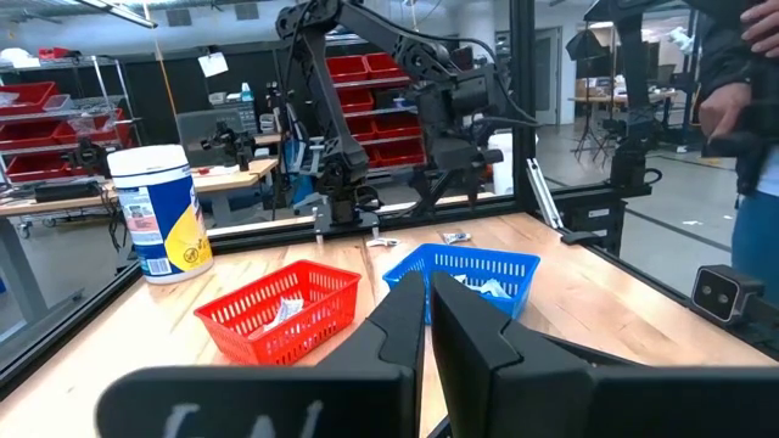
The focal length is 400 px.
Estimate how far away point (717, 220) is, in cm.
258.3
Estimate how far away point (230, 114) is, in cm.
252.2
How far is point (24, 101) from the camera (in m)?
3.178
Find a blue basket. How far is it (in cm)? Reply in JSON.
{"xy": [485, 265], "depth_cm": 48.6}
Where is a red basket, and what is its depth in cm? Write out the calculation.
Position in the image: (236, 315)
Edge pixels: (219, 348), (359, 281)
Span in pixels = √((359 - 219)² + (348 - 281)²) = 155 px
Actual span ≈ 15.8 cm
Depth = focal length · actual span / span in pixels = 400 · 15.8 / 155 = 40.8 cm
